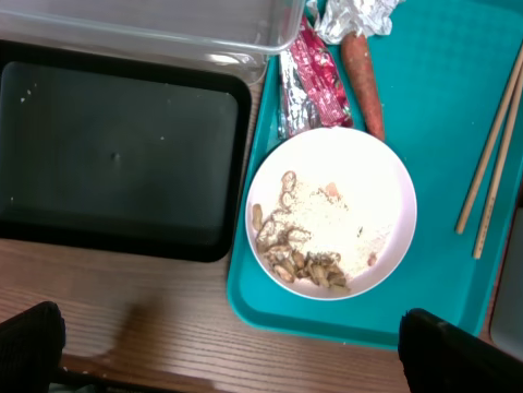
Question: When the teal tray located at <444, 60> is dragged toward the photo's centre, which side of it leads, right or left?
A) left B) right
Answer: A

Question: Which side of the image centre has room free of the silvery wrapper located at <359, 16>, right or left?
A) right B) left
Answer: B

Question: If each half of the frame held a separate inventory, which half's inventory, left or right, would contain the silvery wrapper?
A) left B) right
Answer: B

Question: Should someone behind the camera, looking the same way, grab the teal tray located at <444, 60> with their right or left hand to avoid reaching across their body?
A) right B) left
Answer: A

